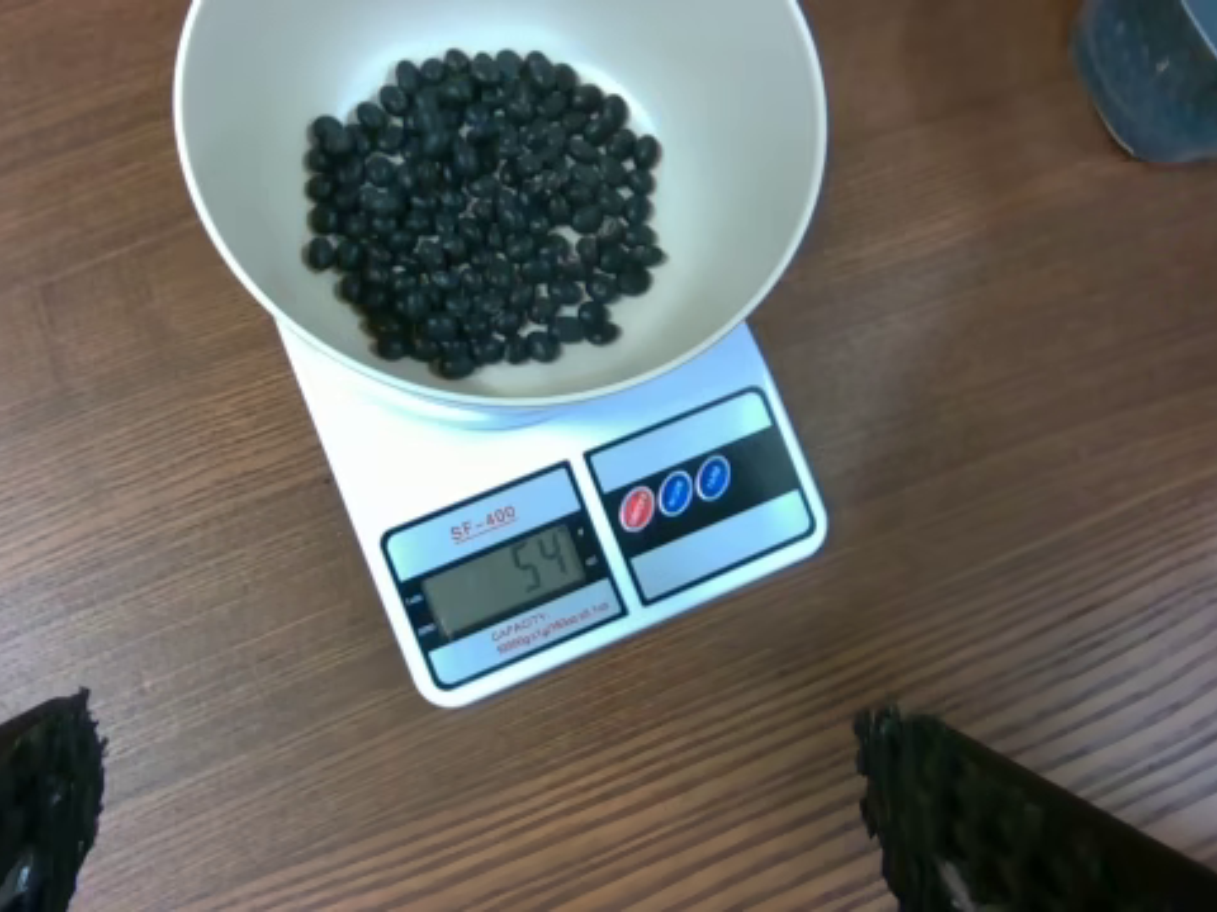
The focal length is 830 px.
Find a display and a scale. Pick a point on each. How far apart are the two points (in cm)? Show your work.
Display: pixel (526, 571), depth ≈ 27.2 cm
Scale: pixel (569, 523), depth ≈ 27.5 cm
Difference across the image ≈ 2.1 cm
Depth difference = 27.5 − 27.2 = 0.3 cm
Total distance = √(difference across the image² + depth difference²) = √(2.1² + 0.3²) = 2.1 cm
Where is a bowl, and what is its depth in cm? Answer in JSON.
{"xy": [711, 64], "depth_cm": 25.1}
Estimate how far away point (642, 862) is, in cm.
27.6
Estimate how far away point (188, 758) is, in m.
0.271
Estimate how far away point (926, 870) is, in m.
0.087
